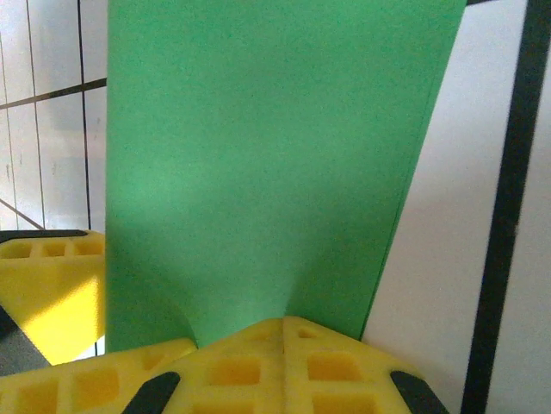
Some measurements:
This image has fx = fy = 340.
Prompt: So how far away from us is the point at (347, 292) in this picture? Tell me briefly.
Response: 8.1 cm.

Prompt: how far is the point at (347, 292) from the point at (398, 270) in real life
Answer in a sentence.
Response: It comes to 1.4 cm.

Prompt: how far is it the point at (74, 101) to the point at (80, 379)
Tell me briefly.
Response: About 16.7 cm.

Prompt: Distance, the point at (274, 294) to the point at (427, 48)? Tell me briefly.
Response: ~6.9 cm

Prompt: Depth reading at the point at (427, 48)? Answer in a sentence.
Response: The camera is 6.4 cm from the point at (427, 48).

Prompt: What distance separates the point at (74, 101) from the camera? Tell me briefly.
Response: About 19.5 cm from the camera.

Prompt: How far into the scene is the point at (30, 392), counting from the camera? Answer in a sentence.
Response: Its depth is about 7.9 cm.

